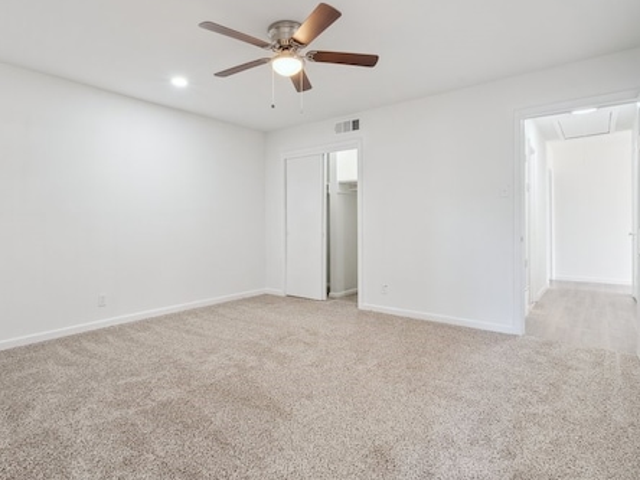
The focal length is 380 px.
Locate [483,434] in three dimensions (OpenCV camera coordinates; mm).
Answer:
(846, 1019, 2020)

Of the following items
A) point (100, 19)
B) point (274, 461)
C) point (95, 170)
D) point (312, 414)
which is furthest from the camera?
point (95, 170)

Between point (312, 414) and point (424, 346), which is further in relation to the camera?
point (424, 346)

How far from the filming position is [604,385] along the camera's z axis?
2.66 metres

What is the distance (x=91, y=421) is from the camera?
80.8 inches

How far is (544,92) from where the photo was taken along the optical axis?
12.1 feet

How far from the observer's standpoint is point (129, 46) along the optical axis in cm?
299

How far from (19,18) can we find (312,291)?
168 inches

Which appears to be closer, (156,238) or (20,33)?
(20,33)

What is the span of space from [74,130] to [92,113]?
0.29 m

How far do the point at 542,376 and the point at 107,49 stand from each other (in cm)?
421

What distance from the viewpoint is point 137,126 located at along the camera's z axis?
4244 mm

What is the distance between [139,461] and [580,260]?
317 inches

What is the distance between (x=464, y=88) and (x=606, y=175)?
187 inches

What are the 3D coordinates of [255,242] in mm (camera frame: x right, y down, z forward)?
(-1018, 49, 5814)

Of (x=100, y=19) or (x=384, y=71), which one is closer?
(x=100, y=19)

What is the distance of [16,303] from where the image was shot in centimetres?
328

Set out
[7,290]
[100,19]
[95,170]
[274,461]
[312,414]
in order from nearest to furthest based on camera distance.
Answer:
[274,461], [312,414], [100,19], [7,290], [95,170]

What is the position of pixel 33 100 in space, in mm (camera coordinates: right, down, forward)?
(-2671, -1298, 3378)

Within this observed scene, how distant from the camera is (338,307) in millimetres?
4990

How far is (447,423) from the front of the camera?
212 cm

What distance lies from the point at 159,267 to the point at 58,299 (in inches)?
44.4

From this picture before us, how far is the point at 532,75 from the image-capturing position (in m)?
3.75
